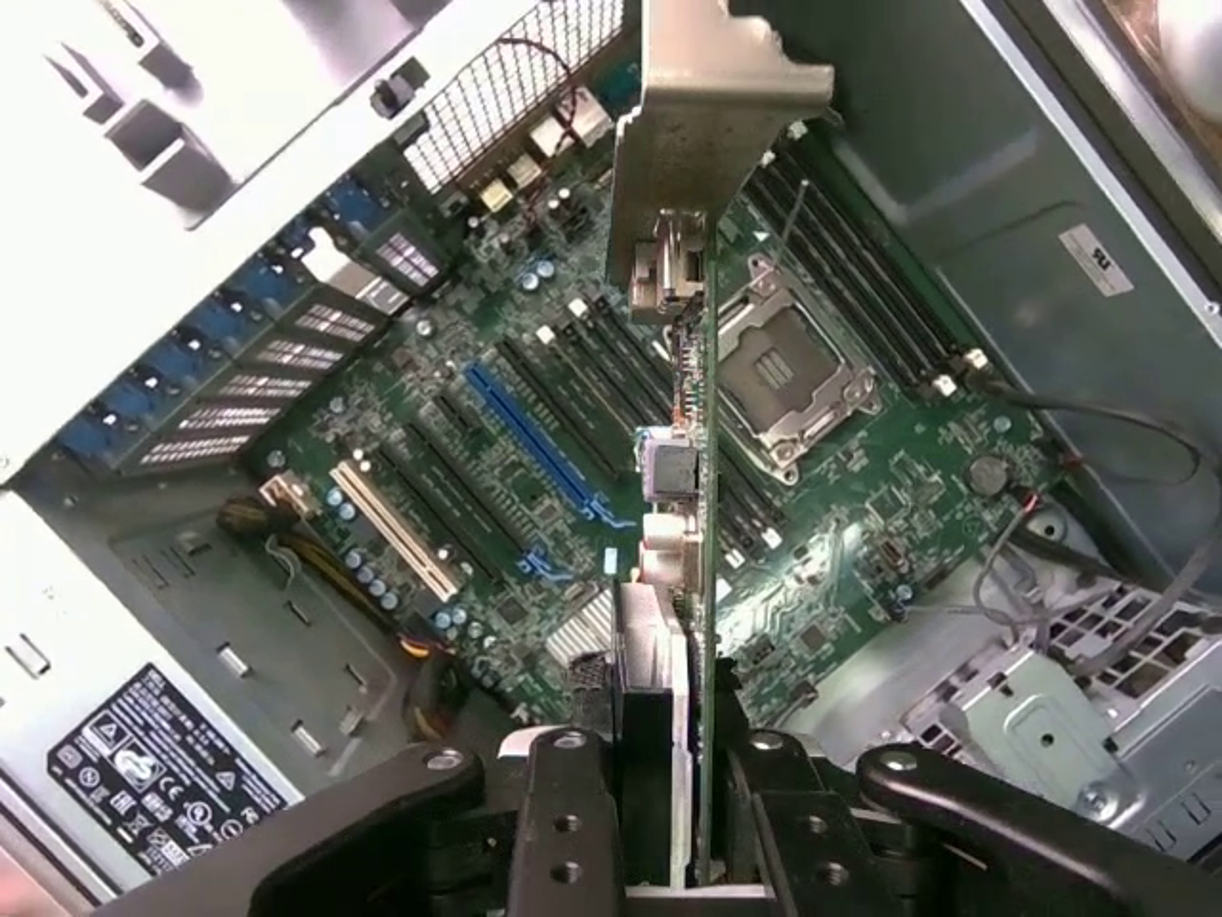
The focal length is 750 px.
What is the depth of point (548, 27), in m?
0.279
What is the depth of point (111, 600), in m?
0.239
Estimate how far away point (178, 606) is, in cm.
26.2
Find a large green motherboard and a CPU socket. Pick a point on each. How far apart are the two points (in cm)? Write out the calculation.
Large green motherboard: pixel (489, 419), depth: about 38.0 cm
CPU socket: pixel (791, 386), depth: about 38.1 cm
Gap across the image: about 15.3 cm
Depth gap = 38.1 - 38.0 = 0.1 cm
Total distance = sqrt(gap across the image^2 + depth gap^2) = sqrt(15.3^2 + 0.1^2) = 15.3 cm
